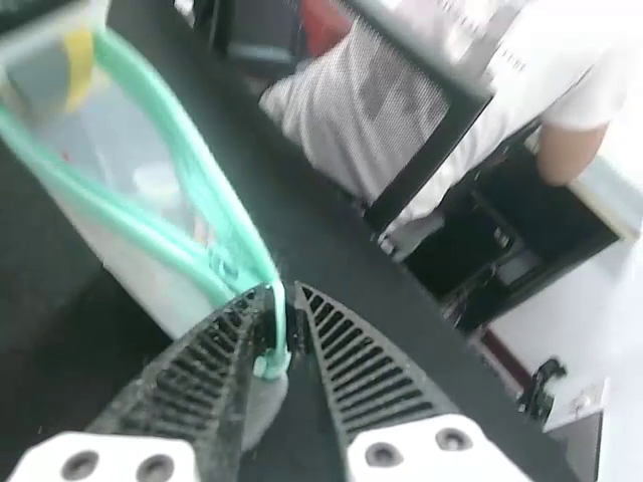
How far back from the lens is the spot at pixel (434,337)?
A) 23.3 cm
B) 45.0 cm
B

How far does the spot at pixel (362,247) lie from the point of view of this shot?
A) 71.2 cm
B) 104.2 cm
C) 48.6 cm
C

What depth would a depth sensor at the camera report for the spot at pixel (335,235)?
A) 104.8 cm
B) 47.7 cm
C) 21.7 cm
B

What depth would a depth sensor at the camera report for the spot at pixel (24,269)?
A) 50.3 cm
B) 88.2 cm
C) 28.7 cm
D) 154.6 cm
C

How far does the spot at pixel (73,182) lie from the point of view of this shot?
A) 5.6 cm
B) 16.9 cm
C) 9.8 cm
B

